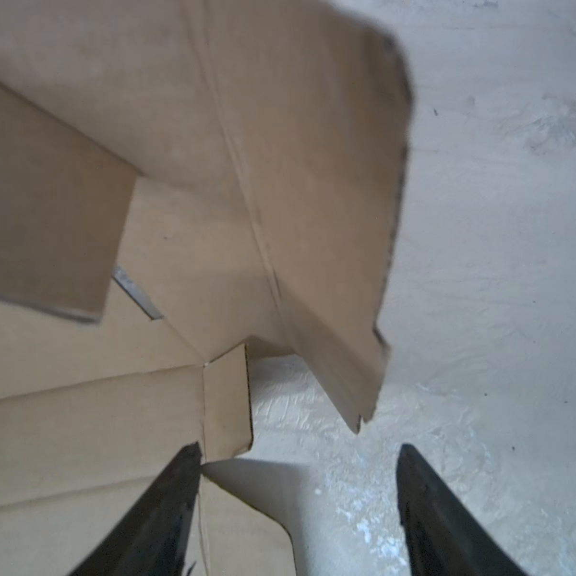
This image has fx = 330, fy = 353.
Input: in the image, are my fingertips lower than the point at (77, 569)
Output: No.
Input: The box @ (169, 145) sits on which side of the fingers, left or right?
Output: Pretty sure it's left.
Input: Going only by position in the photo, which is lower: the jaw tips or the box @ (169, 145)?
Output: In the photo, the jaw tips appear lower than the box @ (169, 145).
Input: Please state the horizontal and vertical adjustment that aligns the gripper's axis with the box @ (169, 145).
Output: It's 3.0 centimeters left and 8.0 centimeters up in the gripper's frame.
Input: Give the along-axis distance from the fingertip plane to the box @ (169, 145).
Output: About 2.4 centimeters.
